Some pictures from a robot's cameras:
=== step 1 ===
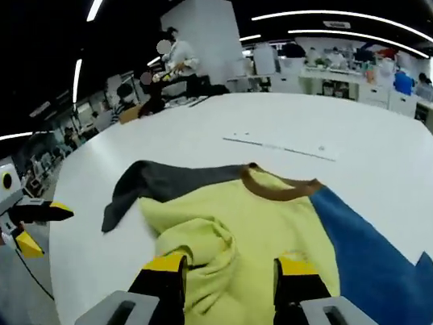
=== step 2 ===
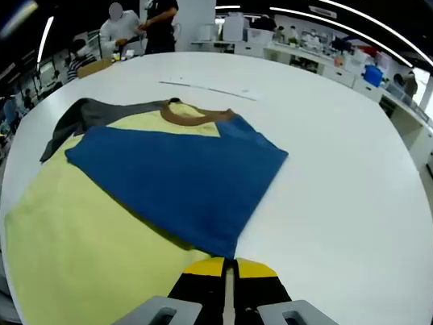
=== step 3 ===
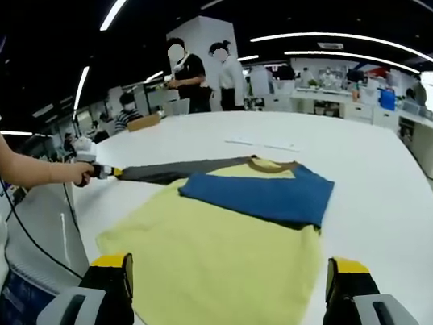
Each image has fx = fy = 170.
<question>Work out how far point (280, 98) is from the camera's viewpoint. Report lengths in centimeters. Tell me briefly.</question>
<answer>217.9 centimetres, roughly.</answer>
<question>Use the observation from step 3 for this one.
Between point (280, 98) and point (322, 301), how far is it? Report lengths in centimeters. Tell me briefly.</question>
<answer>approx 245.2 centimetres</answer>
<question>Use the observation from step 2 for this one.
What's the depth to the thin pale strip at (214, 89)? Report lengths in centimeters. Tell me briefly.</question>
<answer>36.9 centimetres from the camera.</answer>
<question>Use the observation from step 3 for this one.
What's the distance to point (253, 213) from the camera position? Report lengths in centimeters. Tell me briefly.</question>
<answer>Depth: 26.8 centimetres.</answer>
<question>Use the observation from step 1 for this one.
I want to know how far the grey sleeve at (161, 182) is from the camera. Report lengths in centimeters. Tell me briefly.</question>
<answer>Close to 32.4 centimetres.</answer>
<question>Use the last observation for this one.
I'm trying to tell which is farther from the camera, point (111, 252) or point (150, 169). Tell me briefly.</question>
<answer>Point (150, 169) is farther.</answer>
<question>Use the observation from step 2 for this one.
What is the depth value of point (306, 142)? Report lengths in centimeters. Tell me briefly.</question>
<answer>Looks like 22.9 centimetres.</answer>
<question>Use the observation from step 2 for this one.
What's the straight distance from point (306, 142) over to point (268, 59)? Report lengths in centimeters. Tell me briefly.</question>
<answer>Close to 238.5 centimetres.</answer>
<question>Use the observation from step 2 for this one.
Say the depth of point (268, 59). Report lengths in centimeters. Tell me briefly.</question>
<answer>203.0 centimetres.</answer>
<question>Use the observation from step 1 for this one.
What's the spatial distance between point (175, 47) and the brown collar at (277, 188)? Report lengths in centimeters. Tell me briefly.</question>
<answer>I'd say 158.2 centimetres.</answer>
